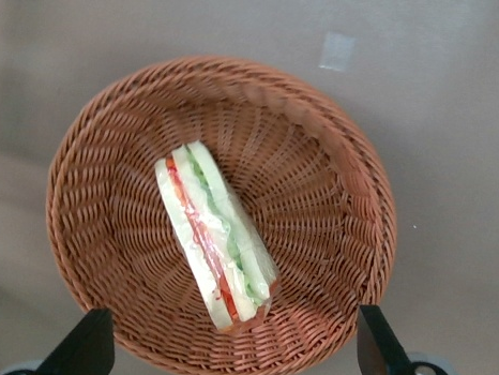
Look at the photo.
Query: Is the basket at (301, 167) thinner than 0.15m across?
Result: no
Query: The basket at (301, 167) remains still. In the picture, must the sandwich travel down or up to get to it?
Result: up
